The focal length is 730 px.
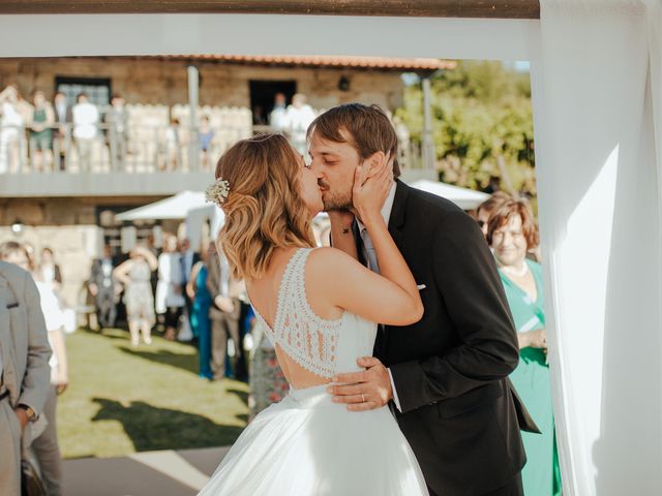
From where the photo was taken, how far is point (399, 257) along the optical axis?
226 centimetres

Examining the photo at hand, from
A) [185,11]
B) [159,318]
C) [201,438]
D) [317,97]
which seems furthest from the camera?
[317,97]

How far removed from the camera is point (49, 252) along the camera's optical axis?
12172 millimetres

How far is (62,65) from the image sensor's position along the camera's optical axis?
1822cm

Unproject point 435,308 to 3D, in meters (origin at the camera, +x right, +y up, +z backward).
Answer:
(0.35, -0.20, -2.38)

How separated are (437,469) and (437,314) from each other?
0.52 m

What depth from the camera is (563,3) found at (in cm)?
274

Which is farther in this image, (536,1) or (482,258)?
(536,1)

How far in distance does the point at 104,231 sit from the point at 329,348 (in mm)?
17097

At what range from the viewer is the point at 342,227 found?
2.70 metres

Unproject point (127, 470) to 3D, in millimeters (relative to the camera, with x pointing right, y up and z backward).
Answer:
(-1569, -1721, -5602)

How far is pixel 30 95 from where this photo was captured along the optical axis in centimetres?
1817

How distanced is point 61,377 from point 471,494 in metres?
3.45

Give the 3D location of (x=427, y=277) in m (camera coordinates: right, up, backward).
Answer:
(0.32, -0.10, -2.38)

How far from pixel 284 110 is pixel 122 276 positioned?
6.26m

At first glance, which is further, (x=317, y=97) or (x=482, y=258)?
(x=317, y=97)

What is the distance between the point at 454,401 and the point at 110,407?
21.0ft

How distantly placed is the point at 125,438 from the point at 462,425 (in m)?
5.08

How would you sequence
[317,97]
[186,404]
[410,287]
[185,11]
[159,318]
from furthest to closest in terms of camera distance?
[317,97] → [159,318] → [186,404] → [185,11] → [410,287]

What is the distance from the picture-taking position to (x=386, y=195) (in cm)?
243

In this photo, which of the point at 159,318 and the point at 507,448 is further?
the point at 159,318

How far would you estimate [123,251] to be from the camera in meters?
18.5

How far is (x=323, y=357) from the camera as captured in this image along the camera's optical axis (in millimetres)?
2326
